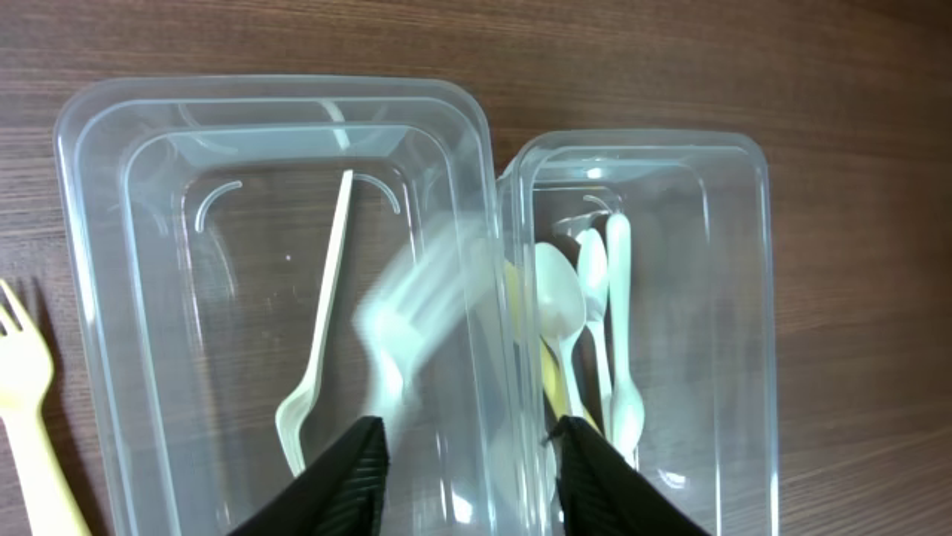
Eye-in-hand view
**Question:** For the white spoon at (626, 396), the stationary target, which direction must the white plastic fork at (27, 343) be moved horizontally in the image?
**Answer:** Right

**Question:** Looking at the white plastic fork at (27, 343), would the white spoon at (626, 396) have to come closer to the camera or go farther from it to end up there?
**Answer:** Closer

